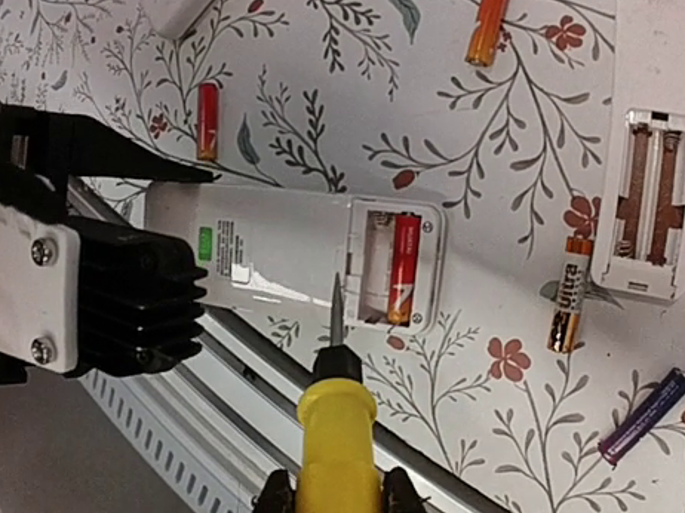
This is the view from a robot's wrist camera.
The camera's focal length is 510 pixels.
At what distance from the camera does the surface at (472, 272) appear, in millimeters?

Looks like 198 mm.

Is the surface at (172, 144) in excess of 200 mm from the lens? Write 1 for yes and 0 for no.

1

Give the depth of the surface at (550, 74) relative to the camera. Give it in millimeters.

About 178 mm.

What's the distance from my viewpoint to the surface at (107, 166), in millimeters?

Roughly 171 mm.

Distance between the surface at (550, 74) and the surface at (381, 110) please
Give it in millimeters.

Somewhere around 75 mm.

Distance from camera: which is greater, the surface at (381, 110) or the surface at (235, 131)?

The surface at (235, 131), it's more distant.

